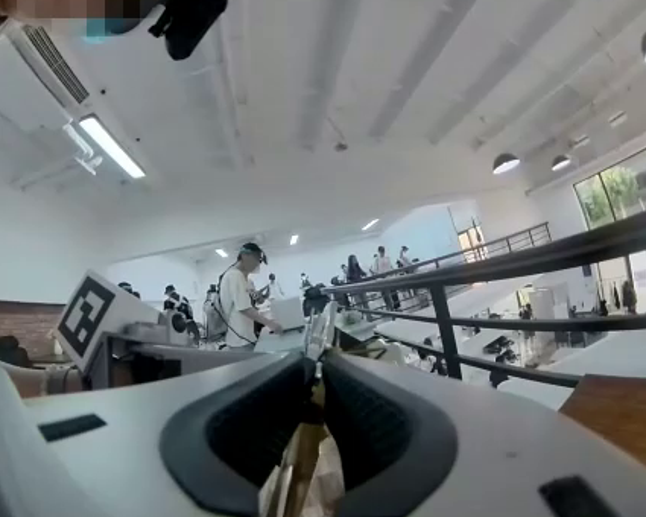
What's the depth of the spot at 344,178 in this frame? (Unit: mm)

Close to 4217 mm.

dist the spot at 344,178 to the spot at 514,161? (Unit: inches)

Estimated: 121.1 in.

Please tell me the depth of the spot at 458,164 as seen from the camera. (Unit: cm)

Roughly 470.3 cm from the viewpoint.

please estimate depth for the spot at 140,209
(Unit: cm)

Close to 346.1 cm.

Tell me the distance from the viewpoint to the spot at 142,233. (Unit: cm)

I'd estimate 346.1 cm.

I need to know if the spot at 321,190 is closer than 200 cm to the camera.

No.

